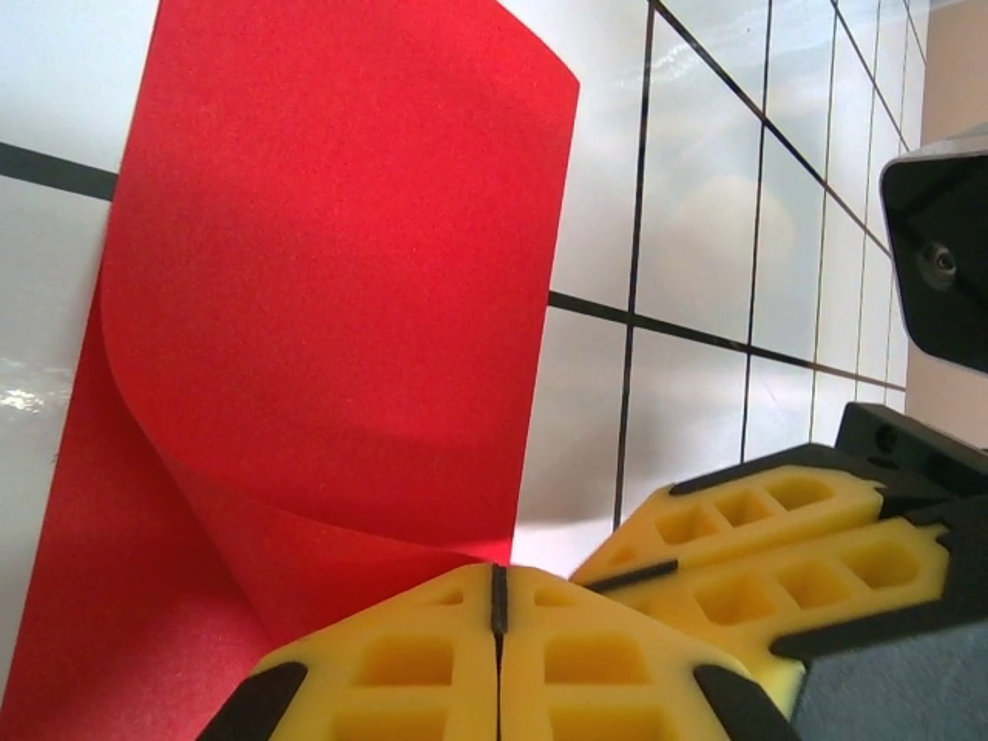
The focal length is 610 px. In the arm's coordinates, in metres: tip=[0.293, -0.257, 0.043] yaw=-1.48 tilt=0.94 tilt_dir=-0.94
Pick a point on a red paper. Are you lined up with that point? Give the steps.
Red paper: pixel (297, 431)
Spot straight below the gripper: (365, 550)
Error right in the picture ≈ -0.014 m
Error up in the picture ≈ 0.023 m
Picture right, in the arm's axes = (cos(yaw), sin(yaw)) = (cos(-1.48), sin(-1.48)) = (0.091, -0.996)
Picture up, in the arm's axes = (-sin(yaw), cos(yaw)) = (0.996, 0.091)
Move = error right × picture right + error up × picture up = -0.014 × (0.091, -0.996) + 0.023 × (0.996, 0.091) = (0.022, 0.016) m
Goal = tip + move = (0.293, -0.257) + (0.022, 0.016) = (0.315, -0.241) m
Length of the move = √(0.022² + 0.016²) = 0.027 m
Lined up (within 0.02 m)? 0.027 ≥ 0.02, so no
